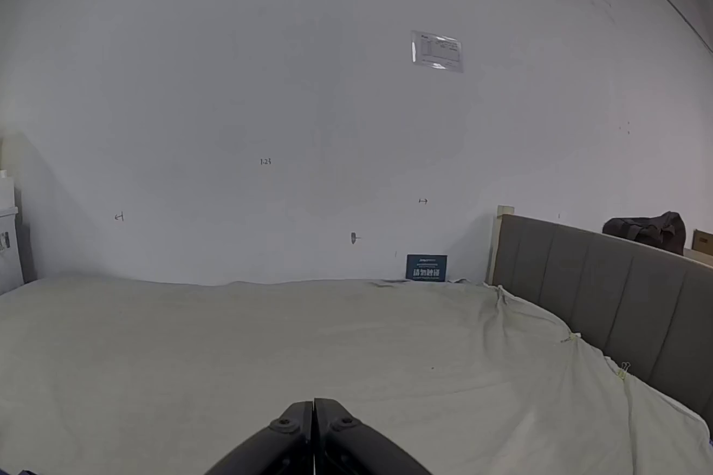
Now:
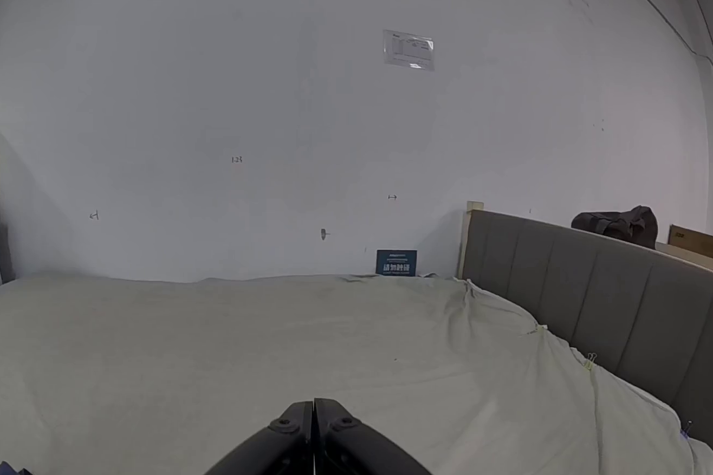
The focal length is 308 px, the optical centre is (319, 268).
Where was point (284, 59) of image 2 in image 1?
[313, 60]
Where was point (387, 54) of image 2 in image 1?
[416, 55]
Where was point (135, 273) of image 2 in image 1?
[160, 275]
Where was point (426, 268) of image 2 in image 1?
[456, 274]
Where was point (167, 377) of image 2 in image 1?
[199, 384]
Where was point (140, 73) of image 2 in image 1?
[165, 74]
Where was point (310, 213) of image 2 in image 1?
[340, 217]
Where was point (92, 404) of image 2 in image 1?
[120, 412]
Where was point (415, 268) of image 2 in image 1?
[445, 274]
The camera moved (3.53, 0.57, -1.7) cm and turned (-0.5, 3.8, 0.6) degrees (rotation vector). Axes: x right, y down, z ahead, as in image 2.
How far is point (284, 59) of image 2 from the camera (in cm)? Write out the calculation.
In image 1: (313, 60)
Lens distortion: too large to triangulate
Depth by eye ≈ 100.9 cm
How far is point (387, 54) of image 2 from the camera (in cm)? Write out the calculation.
In image 1: (416, 55)
Lens distortion: too large to triangulate
Depth by eye ≈ 103.6 cm
